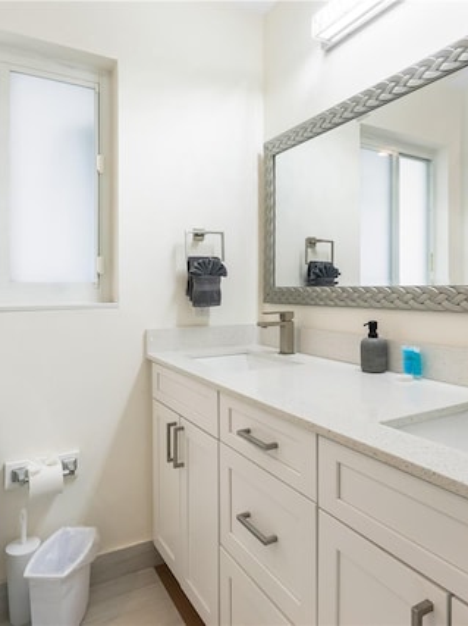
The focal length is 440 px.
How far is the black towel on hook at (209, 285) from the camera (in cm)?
193.9
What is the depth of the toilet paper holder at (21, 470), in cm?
165.4
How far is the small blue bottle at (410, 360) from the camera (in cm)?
138.4
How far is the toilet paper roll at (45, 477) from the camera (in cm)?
162.9
